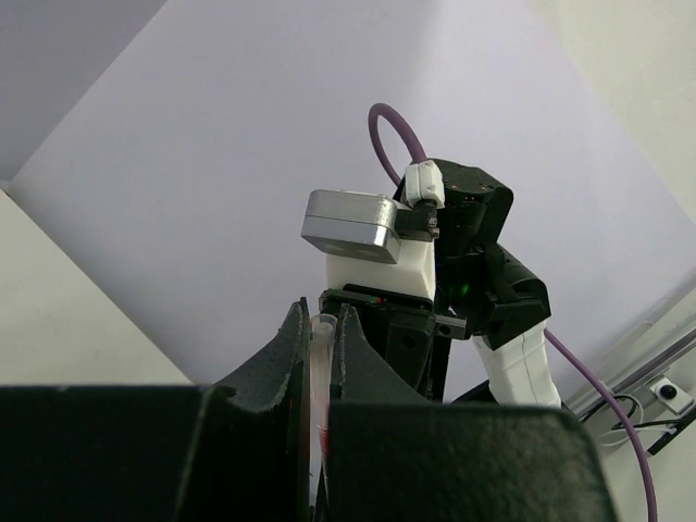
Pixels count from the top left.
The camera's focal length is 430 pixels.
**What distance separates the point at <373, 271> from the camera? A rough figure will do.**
~9 inches

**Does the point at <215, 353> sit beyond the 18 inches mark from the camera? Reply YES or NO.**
YES

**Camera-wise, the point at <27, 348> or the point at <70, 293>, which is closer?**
the point at <27, 348>

